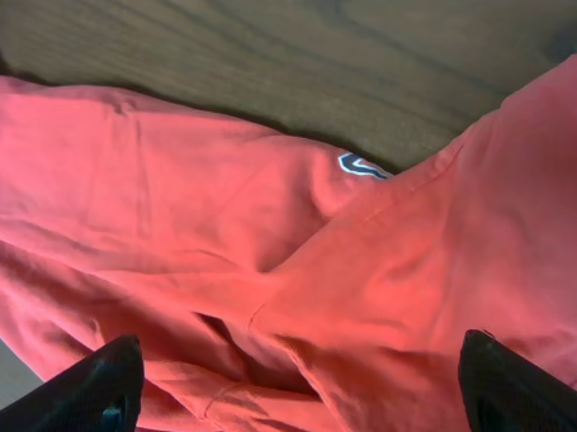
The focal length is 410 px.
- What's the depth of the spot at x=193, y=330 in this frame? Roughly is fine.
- 25 cm
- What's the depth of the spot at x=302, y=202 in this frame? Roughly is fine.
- 23 cm
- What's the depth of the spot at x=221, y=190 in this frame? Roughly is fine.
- 24 cm
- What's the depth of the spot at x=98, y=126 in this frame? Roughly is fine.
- 27 cm
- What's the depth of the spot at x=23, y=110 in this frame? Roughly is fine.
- 29 cm
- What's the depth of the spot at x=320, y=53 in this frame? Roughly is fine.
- 25 cm
